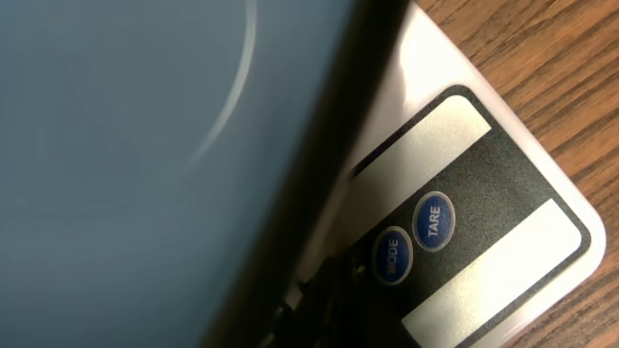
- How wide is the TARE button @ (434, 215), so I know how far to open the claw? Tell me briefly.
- Approximately 1.1 centimeters.
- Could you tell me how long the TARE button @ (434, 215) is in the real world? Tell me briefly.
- It comes to about 1.6 centimeters.
